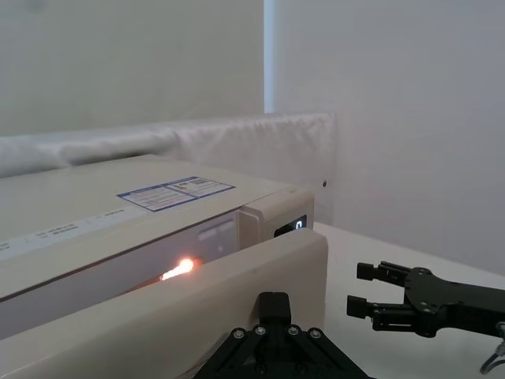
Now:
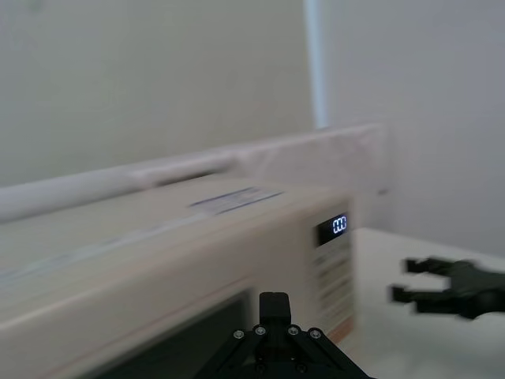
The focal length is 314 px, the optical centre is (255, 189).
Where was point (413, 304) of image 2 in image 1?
[368, 319]
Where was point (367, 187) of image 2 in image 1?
[310, 178]
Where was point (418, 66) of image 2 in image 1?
[370, 60]
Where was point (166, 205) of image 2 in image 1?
[86, 194]
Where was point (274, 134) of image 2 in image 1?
[220, 114]
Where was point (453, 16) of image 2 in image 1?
[407, 15]
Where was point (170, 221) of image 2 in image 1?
[90, 219]
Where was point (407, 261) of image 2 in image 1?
[357, 265]
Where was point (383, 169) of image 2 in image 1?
[326, 160]
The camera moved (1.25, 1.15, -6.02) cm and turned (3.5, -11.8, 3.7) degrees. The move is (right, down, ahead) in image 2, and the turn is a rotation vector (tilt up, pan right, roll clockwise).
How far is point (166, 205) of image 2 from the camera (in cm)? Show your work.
Match in image 1: (86, 194)
Lens distortion: small
Without the rotation = (86, 194) rotated by (-3.5, 11.8, -3.7) degrees = (163, 220)
Disparity in y = 220 − 205 = 15 px
Pixels from centre = 220 − 189 = 31 px
Depth = (focal length × move down − pixels from centre × move ahead) ÷ disparity = (314 × 1.15 − 31 × (-6.02)) ÷ 15 = (361.1 − (-186.62)) ÷ 15 = 547.72 ÷ 15 = 36.5 cm
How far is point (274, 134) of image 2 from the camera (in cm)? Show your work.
Match in image 1: (220, 114)
Lens distortion: small
Without the rotation = (220, 114) rotated by (-3.5, 11.8, -3.7) degrees = (281, 135)
Disparity in x = 281 − 274 = 7 px, too small to triangulate
Estimated depth ≈ 84.9 cm
